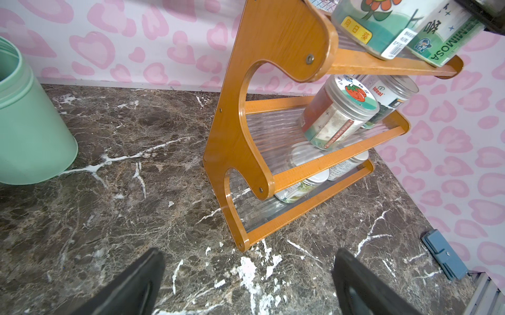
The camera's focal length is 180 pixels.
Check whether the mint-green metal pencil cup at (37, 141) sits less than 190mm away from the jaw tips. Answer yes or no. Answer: no
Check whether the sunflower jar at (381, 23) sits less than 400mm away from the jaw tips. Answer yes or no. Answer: yes
